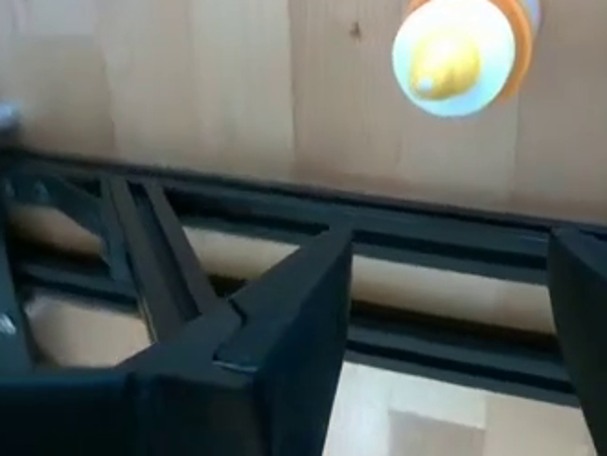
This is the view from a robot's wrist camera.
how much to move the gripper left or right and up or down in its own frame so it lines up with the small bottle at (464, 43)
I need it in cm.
right: 0.5 cm and up: 3.3 cm

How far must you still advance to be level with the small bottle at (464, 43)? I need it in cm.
3.4 cm

